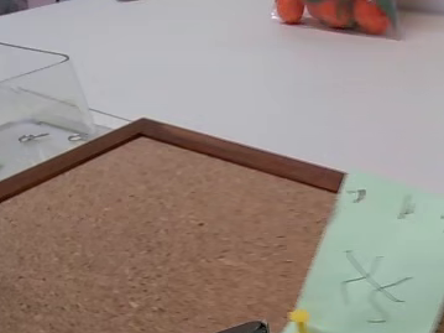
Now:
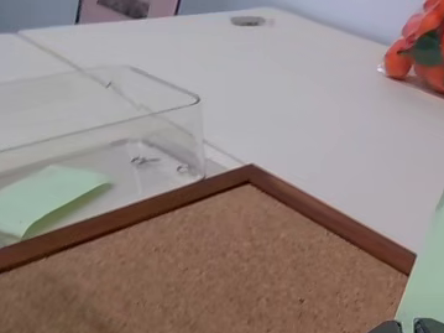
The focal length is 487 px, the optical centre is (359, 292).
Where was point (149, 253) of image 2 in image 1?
[41, 213]
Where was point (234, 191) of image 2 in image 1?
[126, 145]
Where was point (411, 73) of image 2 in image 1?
[305, 15]
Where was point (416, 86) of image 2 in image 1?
[312, 26]
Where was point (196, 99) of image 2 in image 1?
[64, 58]
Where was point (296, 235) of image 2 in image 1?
[193, 171]
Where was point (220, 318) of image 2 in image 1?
[119, 254]
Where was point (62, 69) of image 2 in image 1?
out of view
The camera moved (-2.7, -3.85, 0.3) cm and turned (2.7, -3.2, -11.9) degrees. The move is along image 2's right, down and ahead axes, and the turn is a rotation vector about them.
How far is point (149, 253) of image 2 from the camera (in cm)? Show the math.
Same point in image 1: (41, 213)
Lens distortion: too large to triangulate
Depth by eye ≈ 24.5 cm
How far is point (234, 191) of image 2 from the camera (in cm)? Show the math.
Same point in image 1: (126, 145)
Lens distortion: small
Without the rotation = (126, 145) rotated by (-2.7, 3.2, 11.9) degrees = (193, 132)
Shift in y = 132 − 191 = -59 px
Pixels from centre = 132 − 292 = -160 px
Depth = (focal length × move down − pixels from centre × move ahead) / shift = (487 × (-3.85) − (-160) × 0.3) / (-59) = (-1874.95 − (-48)) / (-59) = -1826.95 / (-59) = 31.0 cm
